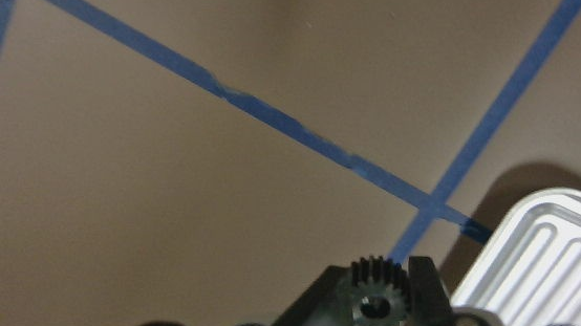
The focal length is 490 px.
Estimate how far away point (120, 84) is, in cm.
25.4
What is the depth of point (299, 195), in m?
0.267
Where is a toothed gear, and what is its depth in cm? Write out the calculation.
Location: (381, 300)
Endpoints: (351, 294), (408, 294)
Apparent span = 408 − 351 = 57 px
Real span ≈ 1.5 cm
Depth = focal length × real span / apparent span = 490 × 1.5 / 57 = 12.9 cm
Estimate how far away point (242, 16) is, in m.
0.238
